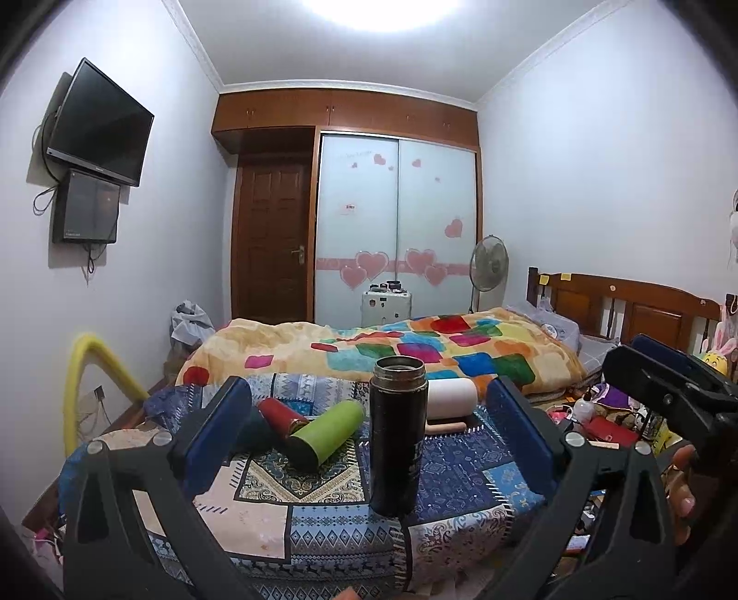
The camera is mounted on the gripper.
Question: I'd like the distance from the camera to the blue-and-cream patterned patchwork cloth seen at [461, 475]. Answer in a sentence.
Answer: I'd say 14.2 inches.

Question: I'd like the distance from the camera to the lime-green cylindrical cup seen at [327, 431]. Answer in a sentence.
Answer: I'd say 16.1 inches.

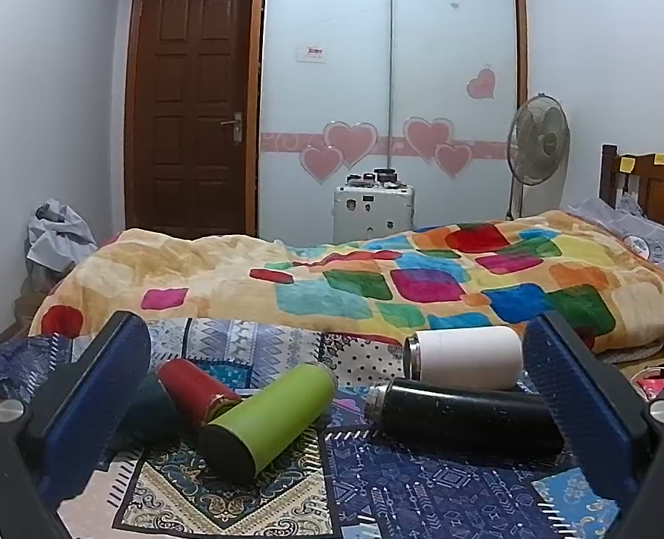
Question: I'd like the distance from the camera to pixel [397, 34]. Answer in a sentence.
Answer: I'd say 85.4 inches.

Question: I'd like the distance from the camera to the red cup seen at [196, 389]. Answer in a sentence.
Answer: I'd say 18.0 inches.

